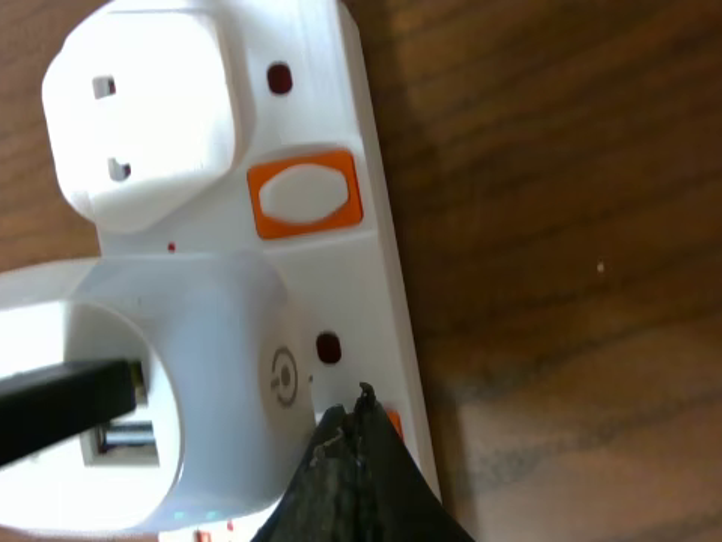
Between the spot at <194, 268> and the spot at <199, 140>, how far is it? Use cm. ~3.4 cm
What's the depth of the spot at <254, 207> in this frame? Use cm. Estimated at 9.8 cm.
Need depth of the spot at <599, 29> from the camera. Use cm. 10.2 cm.
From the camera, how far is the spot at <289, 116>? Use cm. Roughly 9.7 cm from the viewpoint.
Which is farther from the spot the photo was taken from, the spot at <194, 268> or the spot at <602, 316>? I'd go with the spot at <602, 316>.
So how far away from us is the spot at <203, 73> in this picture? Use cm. 9.4 cm.
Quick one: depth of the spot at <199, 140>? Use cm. Around 9.7 cm.
